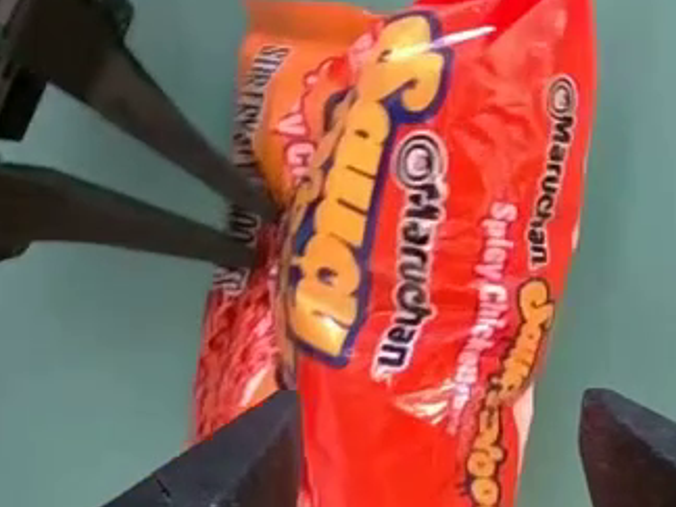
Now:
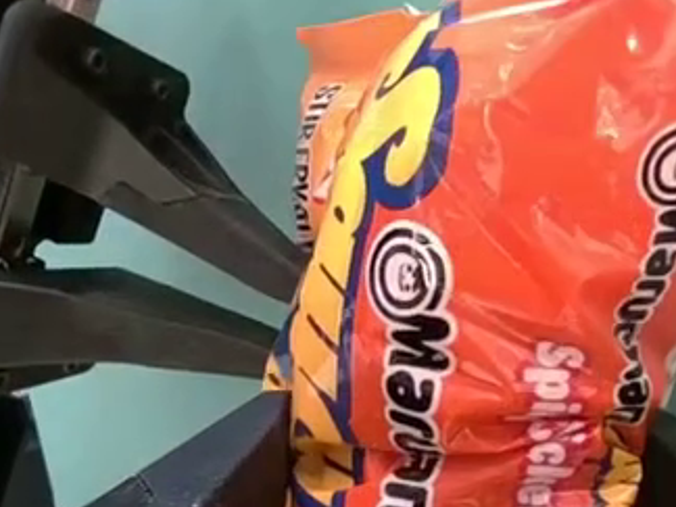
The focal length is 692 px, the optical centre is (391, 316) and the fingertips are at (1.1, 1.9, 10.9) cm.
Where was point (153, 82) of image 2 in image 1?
[117, 14]
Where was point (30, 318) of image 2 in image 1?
[30, 203]
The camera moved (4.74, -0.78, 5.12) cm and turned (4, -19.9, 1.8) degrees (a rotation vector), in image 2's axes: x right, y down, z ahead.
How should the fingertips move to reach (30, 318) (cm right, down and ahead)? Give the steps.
Match in image 1: (30, 203)
Lens distortion: small
Corrected for the turn = (30, 203) rotated by (-4, 19.9, -1.8) degrees = (298, 268)
Disparity in x = 298 - 30 = 268 px
Pixels from centre = 298 - 391 = -93 px
Depth = (focal length * move right - pixels from centre * move ahead) / disparity = (692 * 4.74 - (-93) * 5.12) / 268 = (3280.08 - (-476.16)) / 268 = 3756.24 / 268 = 14.0 cm
Right of the camera = (x - centre x) * depth / focal length = (30 - 391) * 14.0 / 692 = -7.3 cm
Down from the camera = (y - centre y) * depth / focal length = (318 - 316) * 14.0 / 692 = 0.0 cm
Offset = (right, down, depth) - fingertips = (-7.3, 0.0, 14.0) - (1.1, 1.9, 10.9) = (-8.4, -1.9, 3.1) cm
Between the fingers? no
